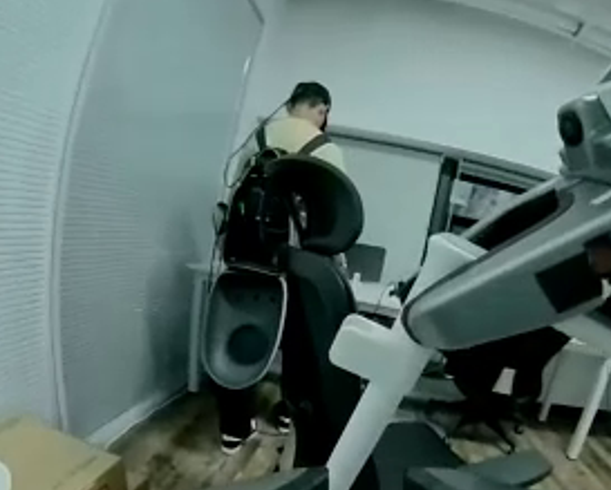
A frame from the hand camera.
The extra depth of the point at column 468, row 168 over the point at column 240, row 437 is 93 cm.
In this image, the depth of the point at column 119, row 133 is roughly 130 cm.
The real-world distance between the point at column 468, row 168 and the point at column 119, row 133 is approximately 220 cm.
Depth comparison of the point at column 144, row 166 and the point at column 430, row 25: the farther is the point at column 430, row 25.
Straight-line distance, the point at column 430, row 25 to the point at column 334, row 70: 79 cm.
